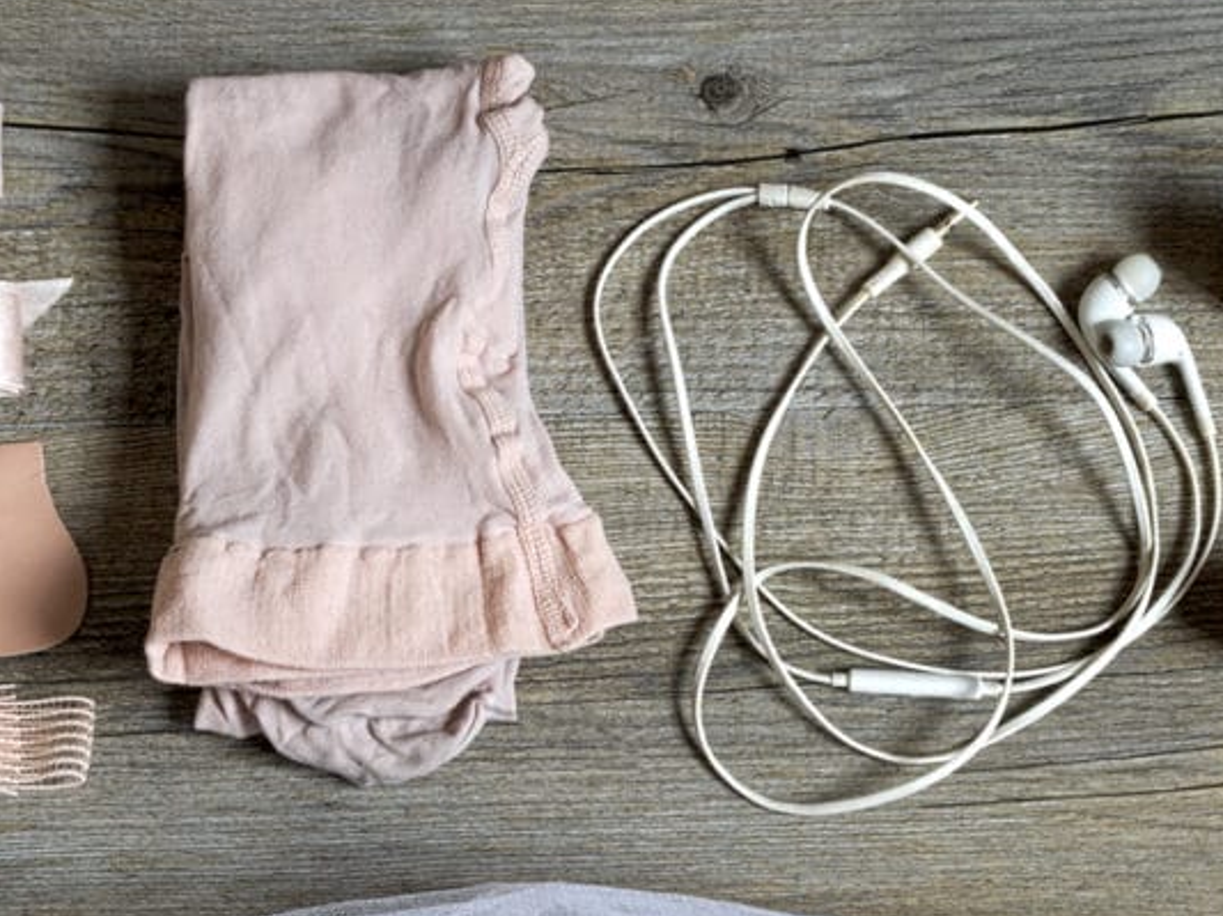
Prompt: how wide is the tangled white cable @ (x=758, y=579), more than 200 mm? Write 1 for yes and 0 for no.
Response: 0

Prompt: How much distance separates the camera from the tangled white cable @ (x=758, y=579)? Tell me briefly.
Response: 612 mm or so.

